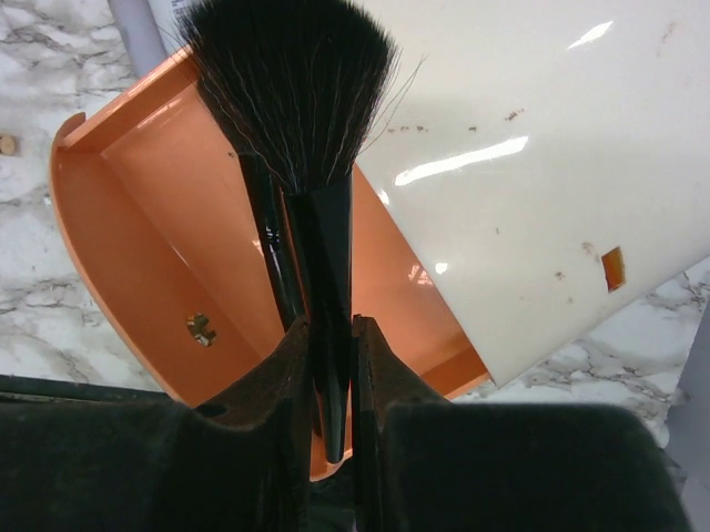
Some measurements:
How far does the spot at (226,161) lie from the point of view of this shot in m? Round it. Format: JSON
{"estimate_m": 0.20}
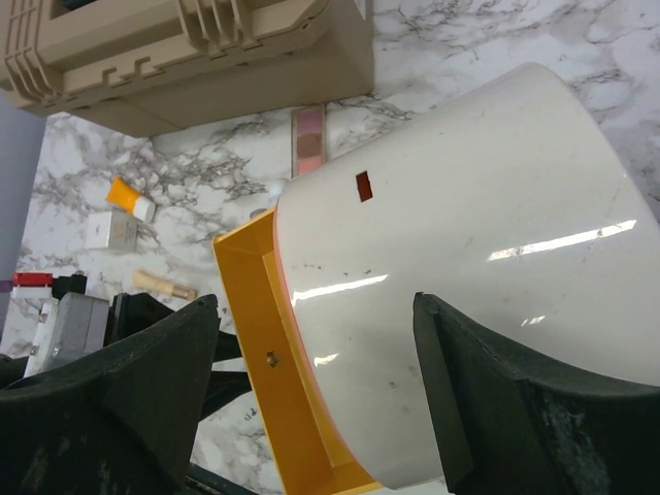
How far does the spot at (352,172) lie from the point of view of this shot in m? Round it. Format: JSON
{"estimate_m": 0.23}
